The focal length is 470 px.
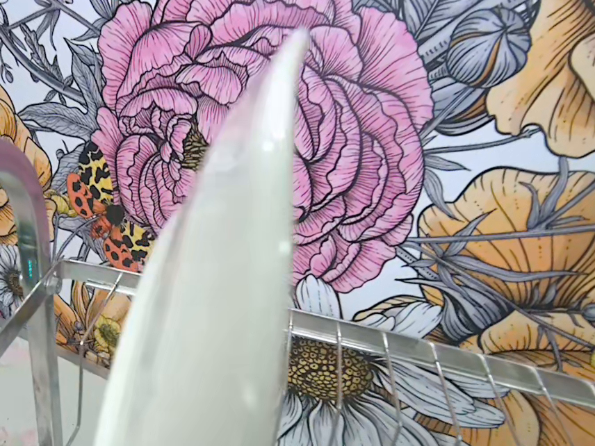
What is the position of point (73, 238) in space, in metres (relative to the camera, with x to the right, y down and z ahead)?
(-0.289, 0.018, 0.557)

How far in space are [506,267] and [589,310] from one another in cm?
6.6

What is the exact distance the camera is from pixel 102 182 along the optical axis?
0.519 m

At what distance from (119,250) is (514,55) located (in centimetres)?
41.3

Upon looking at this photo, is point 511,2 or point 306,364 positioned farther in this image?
point 306,364

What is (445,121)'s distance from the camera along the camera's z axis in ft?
1.404

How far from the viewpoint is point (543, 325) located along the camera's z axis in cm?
46.3

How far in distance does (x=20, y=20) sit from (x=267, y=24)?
278 millimetres

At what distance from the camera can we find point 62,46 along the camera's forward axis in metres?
0.475

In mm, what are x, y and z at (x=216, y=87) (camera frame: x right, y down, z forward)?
(-81, -119, 456)

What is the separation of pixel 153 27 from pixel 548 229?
0.375m

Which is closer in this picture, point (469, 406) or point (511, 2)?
point (511, 2)

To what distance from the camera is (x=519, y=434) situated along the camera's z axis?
0.501 m

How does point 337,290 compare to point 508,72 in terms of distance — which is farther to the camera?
point 337,290

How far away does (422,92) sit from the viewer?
16.70 inches

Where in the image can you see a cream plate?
(201, 347)

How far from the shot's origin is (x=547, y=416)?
48.8 cm

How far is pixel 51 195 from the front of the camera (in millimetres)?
543
